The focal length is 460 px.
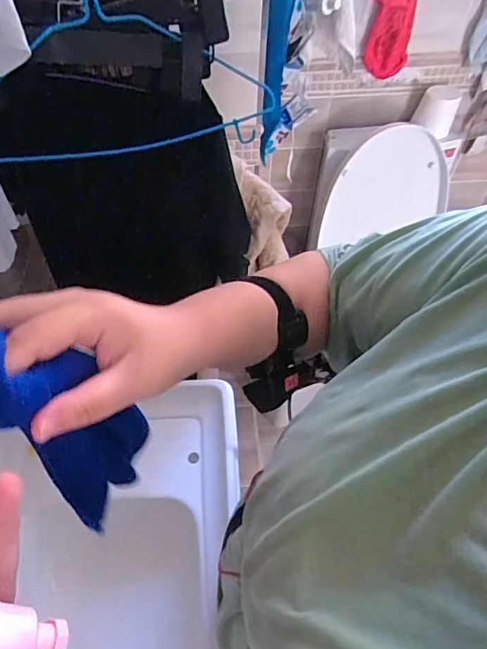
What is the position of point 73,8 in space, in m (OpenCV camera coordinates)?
(-0.171, -0.310, 0.471)

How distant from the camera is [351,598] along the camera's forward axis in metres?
0.26

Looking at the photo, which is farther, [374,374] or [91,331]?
[374,374]

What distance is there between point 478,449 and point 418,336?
90 mm

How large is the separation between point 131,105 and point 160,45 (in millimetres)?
99

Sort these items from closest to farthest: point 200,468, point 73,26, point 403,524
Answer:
point 403,524
point 73,26
point 200,468

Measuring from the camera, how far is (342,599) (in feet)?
0.86

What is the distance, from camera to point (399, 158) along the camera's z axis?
1381 mm

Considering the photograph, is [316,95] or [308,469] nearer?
[308,469]

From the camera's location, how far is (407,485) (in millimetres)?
265

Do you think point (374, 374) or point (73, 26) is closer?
point (374, 374)

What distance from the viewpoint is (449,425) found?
0.26m

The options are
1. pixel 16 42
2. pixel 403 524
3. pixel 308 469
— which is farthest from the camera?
pixel 16 42

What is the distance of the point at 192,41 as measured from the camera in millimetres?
494

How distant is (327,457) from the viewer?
31.2 cm

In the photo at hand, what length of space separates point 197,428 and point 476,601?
1.984ft

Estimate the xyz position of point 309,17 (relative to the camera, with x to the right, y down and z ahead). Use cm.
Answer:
(12.6, -60.6, 98.5)

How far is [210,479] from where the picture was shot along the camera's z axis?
30.95 inches

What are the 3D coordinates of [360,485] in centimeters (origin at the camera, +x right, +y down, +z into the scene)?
(7.1, 10.1, 28.2)

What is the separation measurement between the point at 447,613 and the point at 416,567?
0.083 feet

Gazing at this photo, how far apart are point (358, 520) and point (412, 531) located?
0.03m

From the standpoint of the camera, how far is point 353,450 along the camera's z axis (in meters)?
0.30

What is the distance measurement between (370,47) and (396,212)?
0.46 meters
